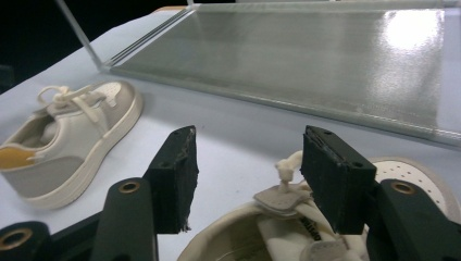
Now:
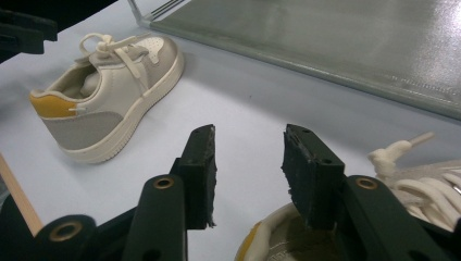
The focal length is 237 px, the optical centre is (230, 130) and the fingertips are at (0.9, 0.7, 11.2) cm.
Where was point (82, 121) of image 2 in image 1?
[41, 168]
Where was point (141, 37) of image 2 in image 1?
[98, 85]
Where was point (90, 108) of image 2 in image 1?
[50, 154]
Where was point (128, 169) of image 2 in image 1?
[92, 208]
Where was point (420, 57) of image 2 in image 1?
[370, 83]
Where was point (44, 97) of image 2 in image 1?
[2, 150]
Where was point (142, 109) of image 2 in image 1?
[104, 150]
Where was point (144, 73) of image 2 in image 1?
[102, 116]
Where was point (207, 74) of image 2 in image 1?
[165, 111]
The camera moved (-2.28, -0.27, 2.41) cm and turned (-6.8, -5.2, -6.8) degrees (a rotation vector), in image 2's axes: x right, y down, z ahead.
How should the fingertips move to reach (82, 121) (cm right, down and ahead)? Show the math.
In image 1: (41, 168)
Lens distortion: small
Without the rotation = (41, 168) rotated by (6.8, 5.2, 6.8) degrees = (74, 118)
Parallax in x = 74 - 82 = -8 px, too small to triangulate
Estimated depth: about 18.8 cm
Right of the camera = (x - centre x) * depth / focal length = (82 - 230) * 18.8 / 237 = -11.7 cm
Down from the camera = (y - centre y) * depth / focal length = (121 - 130) * 18.8 / 237 = -0.7 cm
Offset = (right, down, depth) - fingertips = (-11.7, -0.7, 18.8) - (0.9, 0.7, 11.2) = (-12.6, -1.4, 7.6) cm
Between the fingers? no
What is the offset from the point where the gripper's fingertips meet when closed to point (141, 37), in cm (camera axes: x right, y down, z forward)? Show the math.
In image 1: (98, 85)
Lens distortion: small, but the parallax is too slight for a reliable depth
Estimated depth: about 26.2 cm
Right of the camera = (x - centre x) * depth / focal length = (141 - 230) * 26.2 / 237 = -9.8 cm
Down from the camera = (y - centre y) * depth / focal length = (37 - 130) * 26.2 / 237 = -10.3 cm
Offset = (right, down, depth) - fingertips = (-9.8, -10.3, 26.2) - (0.9, 0.7, 11.2) = (-10.7, -11.0, 15.0) cm
Between the fingers? no
